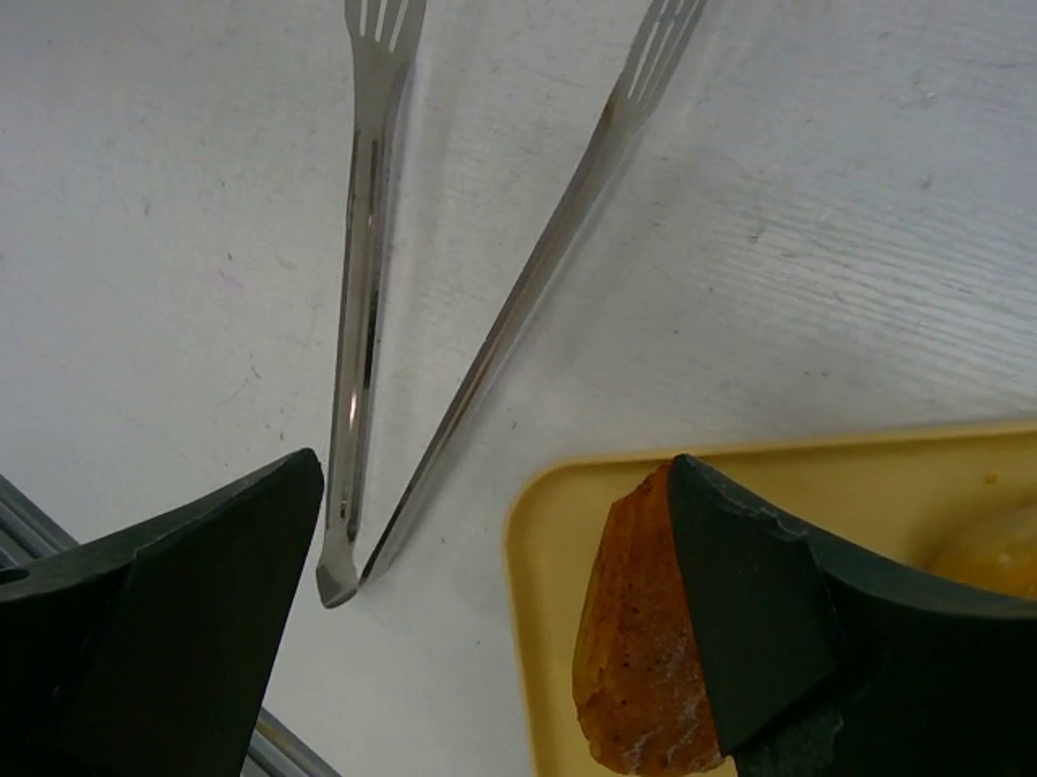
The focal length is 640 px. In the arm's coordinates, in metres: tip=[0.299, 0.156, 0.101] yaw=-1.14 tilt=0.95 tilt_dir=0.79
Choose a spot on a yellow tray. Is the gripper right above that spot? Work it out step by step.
Yellow tray: pixel (891, 492)
Spot straight below the gripper: (608, 440)
Error right in the image: about 0.087 m
Error up in the image: about -0.011 m
Image right, in the arm's axes = (cos(yaw), sin(yaw)) = (cos(-1.14), sin(-1.14)) = (0.418, -0.909)
Image up, in the arm's axes = (-sin(yaw), cos(yaw)) = (0.909, 0.418)
Move = error right * image right + error up * image up = 0.087 * (0.418, -0.909) + (-0.011) * (0.909, 0.418) = (0.026, -0.084) m
Target = tip + move = (0.299, 0.156) + (0.026, -0.084) = (0.325, 0.072) m
Distance to move = sqrt(0.026^2 + (-0.084)^2) = 0.088 m
Lined up (within 0.02 m)? 0.088 >= 0.02, so no
